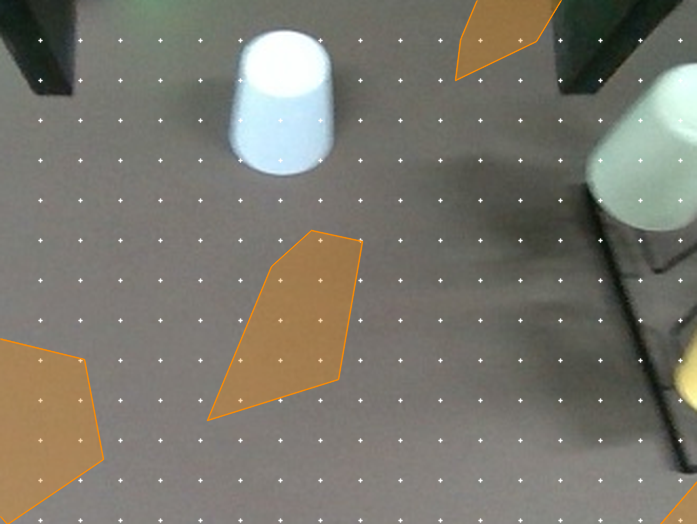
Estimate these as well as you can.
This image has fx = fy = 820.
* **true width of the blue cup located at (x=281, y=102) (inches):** 2.8
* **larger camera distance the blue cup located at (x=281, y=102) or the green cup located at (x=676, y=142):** blue cup
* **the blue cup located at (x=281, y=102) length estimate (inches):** 4.1
